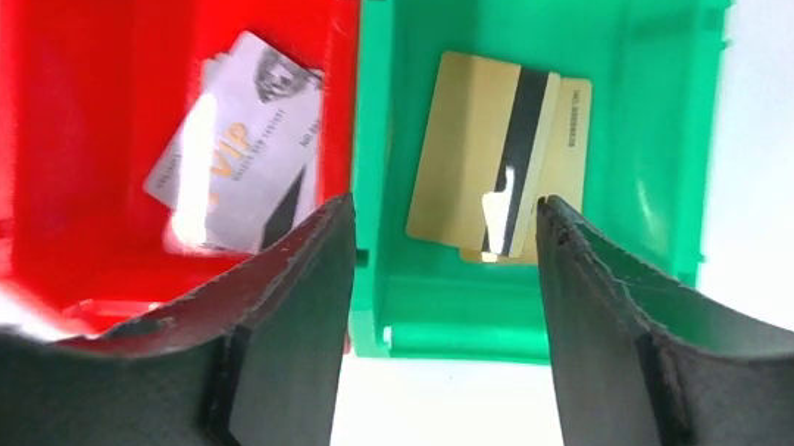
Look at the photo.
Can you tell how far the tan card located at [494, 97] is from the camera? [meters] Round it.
Roughly 0.29 meters from the viewpoint.
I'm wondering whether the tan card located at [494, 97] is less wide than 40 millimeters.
no
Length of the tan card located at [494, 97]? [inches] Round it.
It's about 3 inches long.
